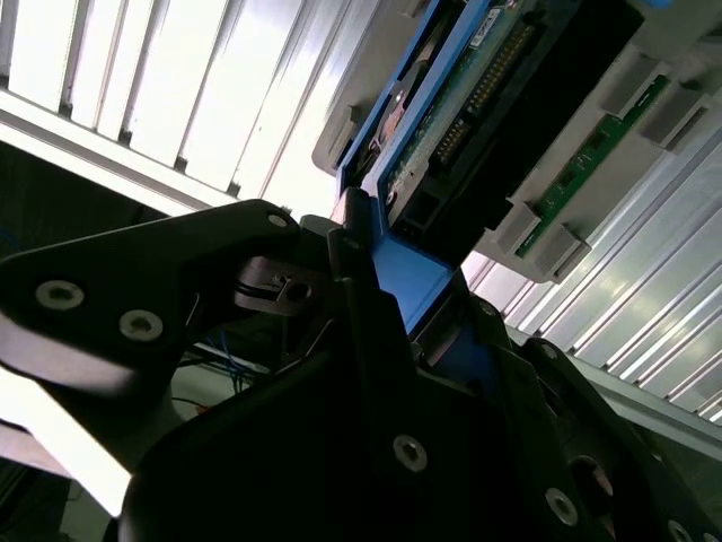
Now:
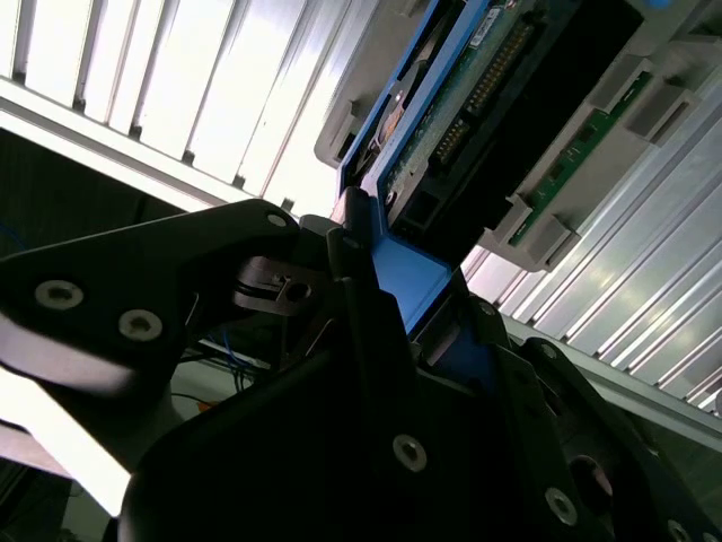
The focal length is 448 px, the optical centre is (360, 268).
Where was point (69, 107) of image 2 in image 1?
[55, 112]
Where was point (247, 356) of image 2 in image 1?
[246, 360]
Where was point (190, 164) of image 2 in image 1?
[182, 171]
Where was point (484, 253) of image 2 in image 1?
[489, 263]
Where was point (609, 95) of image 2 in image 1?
[622, 100]
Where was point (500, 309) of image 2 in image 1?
[505, 319]
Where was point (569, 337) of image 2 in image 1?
[576, 349]
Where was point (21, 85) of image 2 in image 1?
[5, 89]
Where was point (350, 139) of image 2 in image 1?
[349, 144]
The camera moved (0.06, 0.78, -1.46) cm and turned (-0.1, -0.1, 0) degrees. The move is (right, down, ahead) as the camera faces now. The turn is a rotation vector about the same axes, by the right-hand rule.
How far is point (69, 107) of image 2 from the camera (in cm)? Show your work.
In image 1: (55, 112)
Lens distortion: small
Without the rotation = (55, 112) rotated by (0.1, 0.1, 0) degrees = (56, 111)
Parallax in x = 56 - 69 = -13 px
Pixels from centre = 56 - 360 = -304 px
Depth = (focal length * move right - pixels from centre * move ahead) / parallax = (448 * 0.06 - (-304) * (-1.46)) / (-13) = (26.88 - 443.84) / (-13) = -416.96 / (-13) = 32.1 cm
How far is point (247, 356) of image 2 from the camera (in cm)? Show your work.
In image 1: (246, 360)
Lens distortion: small
Without the rotation = (246, 360) rotated by (0.1, 0.1, 0) degrees = (247, 359)
Parallax in y = 359 - 356 = 3 px, too small to triangulate
Depth ~ 116.7 cm
